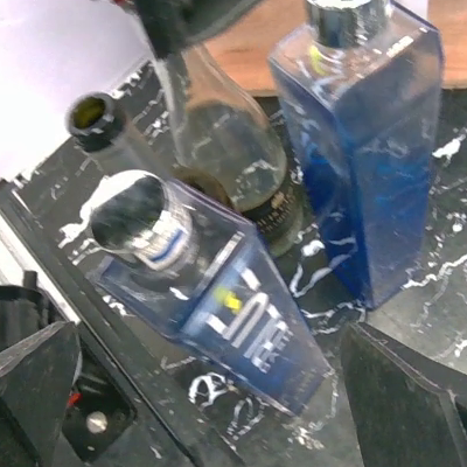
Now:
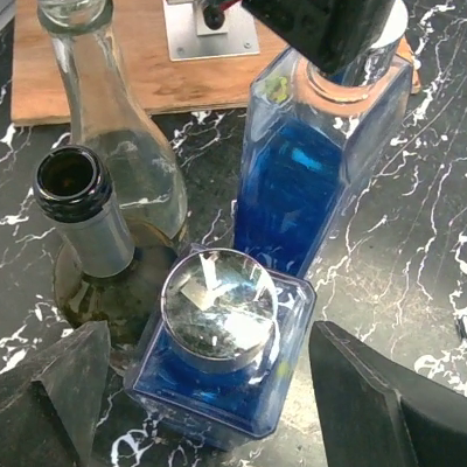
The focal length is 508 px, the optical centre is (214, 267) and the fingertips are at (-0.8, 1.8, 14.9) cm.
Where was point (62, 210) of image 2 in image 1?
[82, 141]
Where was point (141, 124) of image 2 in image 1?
[235, 97]
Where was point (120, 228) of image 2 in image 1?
[154, 169]
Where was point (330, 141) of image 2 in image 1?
[322, 104]
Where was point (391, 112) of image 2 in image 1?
[425, 80]
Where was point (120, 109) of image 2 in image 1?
[215, 82]
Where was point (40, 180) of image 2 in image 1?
[72, 118]
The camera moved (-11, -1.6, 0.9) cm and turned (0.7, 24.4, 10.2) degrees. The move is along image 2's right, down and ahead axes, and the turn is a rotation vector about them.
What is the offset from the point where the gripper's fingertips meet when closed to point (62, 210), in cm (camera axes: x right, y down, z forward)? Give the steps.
Match in image 1: (82, 141)
Lens distortion: small
Corrected for the turn = (82, 141) rotated by (-0.7, -24.4, -10.2) degrees = (-223, 171)
Shift in x = -223 - 62 = -285 px
Pixels from centre = -223 - 214 = -437 px
Depth = (focal length * move right - pixels from centre * move ahead) / shift = (508 * (-11) - (-437) * 0.9) / (-285) = (-5588 - (-393.3)) / (-285) = -5194.7 / (-285) = 18.2 cm
Right of the camera = (x - centre x) * depth / focal length = (62 - 214) * 18.2 / 508 = -5.4 cm
Down from the camera = (y - centre y) * depth / focal length = (210 - 267) * 18.2 / 508 = -2.0 cm
Offset = (right, down, depth) - fingertips = (-5.4, -2.0, 18.2) - (-0.8, 1.8, 14.9) = (-4.6, -3.8, 3.3) cm
If I closed now, would that point be between the fingertips? no
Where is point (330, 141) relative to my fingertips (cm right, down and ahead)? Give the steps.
Match in image 1: (322, 104)
Lens distortion: small
Corrected for the turn = (322, 104) rotated by (-0.7, -24.4, -10.2) degrees = (73, 112)
Shift in x = 73 - 330 = -257 px
Pixels from centre = 73 - 214 = -141 px
Depth = (focal length * move right - pixels from centre * move ahead) / shift = (508 * (-11) - (-141) * 0.9) / (-257) = (-5588 - (-126.9)) / (-257) = -5461.1 / (-257) = 21.2 cm
Right of the camera = (x - centre x) * depth / focal length = (330 - 214) * 21.2 / 508 = 4.8 cm
Down from the camera = (y - centre y) * depth / focal length = (141 - 267) * 21.2 / 508 = -5.3 cm
Offset = (right, down, depth) - fingertips = (4.8, -5.3, 21.2) - (-0.8, 1.8, 14.9) = (5.6, -7.1, 6.3) cm
If I closed now, would that point be between the fingertips? no
